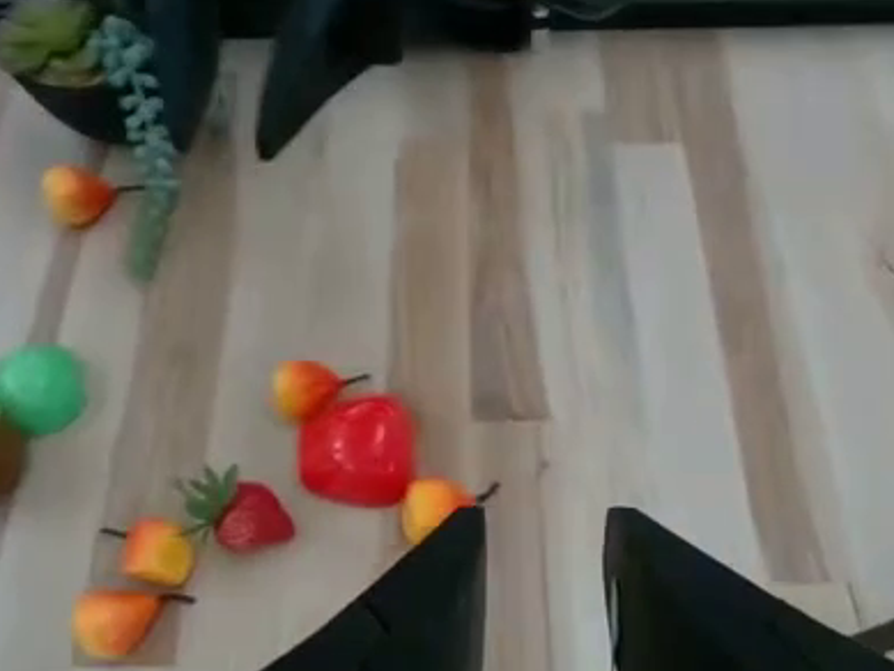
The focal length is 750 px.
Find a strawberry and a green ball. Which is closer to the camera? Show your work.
Strawberry: at (233, 506), depth ≈ 32.7 cm
Green ball: at (33, 384), depth ≈ 36.2 cm
Depths: 32.7 < 36.2
Closer: strawberry
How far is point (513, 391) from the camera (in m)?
0.38
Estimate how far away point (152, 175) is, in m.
0.42
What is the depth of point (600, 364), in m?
0.39
